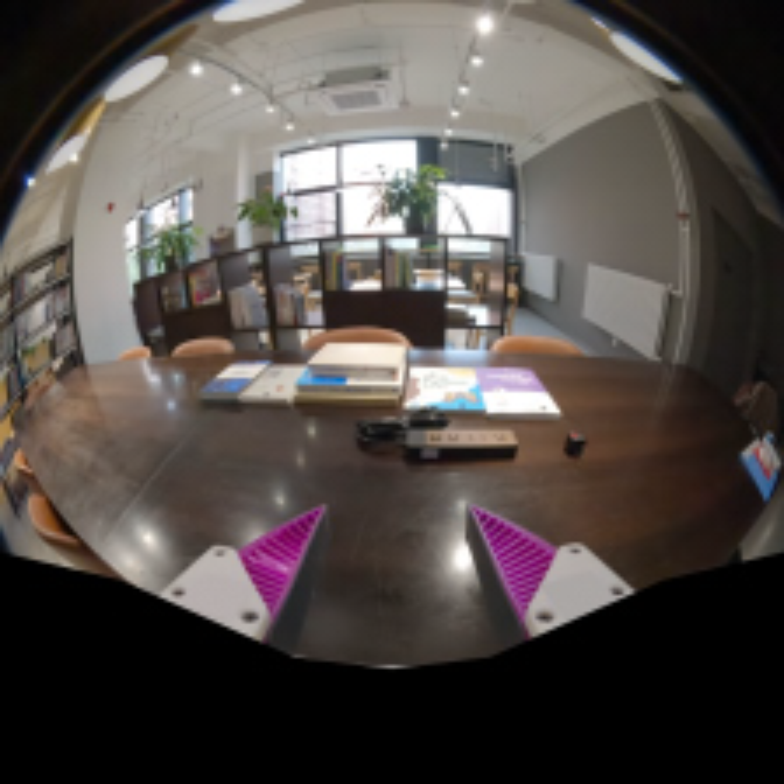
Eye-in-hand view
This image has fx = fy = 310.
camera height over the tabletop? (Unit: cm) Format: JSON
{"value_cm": 37.9}
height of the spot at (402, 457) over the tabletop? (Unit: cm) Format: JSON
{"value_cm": 0.0}
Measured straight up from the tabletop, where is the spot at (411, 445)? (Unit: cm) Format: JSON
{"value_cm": 3.0}
